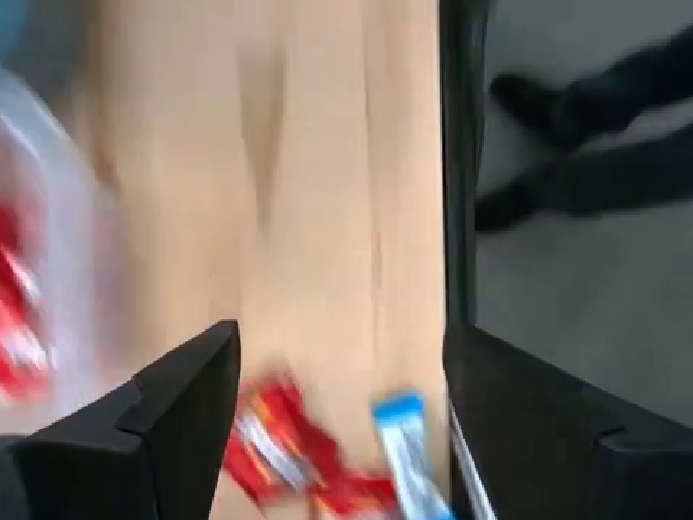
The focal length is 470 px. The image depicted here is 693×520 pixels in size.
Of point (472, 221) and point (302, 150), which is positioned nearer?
point (302, 150)

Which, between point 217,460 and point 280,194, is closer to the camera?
point 217,460

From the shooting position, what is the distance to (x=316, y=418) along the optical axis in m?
0.32

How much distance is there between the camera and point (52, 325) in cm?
28.1

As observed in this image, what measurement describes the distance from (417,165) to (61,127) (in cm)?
23.2

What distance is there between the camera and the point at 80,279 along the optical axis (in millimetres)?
283

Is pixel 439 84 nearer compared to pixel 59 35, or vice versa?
pixel 59 35

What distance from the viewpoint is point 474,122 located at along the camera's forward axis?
13.01 inches

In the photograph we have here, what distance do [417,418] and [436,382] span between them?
0.03 metres

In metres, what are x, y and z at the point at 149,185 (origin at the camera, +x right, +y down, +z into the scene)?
(-0.127, -0.048, 0.289)

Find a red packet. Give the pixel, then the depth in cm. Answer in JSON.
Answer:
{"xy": [272, 442], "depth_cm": 31.4}

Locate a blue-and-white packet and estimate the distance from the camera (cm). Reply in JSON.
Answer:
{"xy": [407, 448], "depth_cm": 32.6}

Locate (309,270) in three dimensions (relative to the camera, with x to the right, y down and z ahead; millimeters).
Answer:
(-26, 7, 315)

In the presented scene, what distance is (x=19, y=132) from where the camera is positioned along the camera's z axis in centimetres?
26.9

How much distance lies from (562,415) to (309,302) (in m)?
0.26

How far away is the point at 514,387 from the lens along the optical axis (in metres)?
0.08

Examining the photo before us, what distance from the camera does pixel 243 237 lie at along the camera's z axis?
11.99 inches

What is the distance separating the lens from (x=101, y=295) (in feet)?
0.94

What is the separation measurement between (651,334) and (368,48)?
110.1 cm
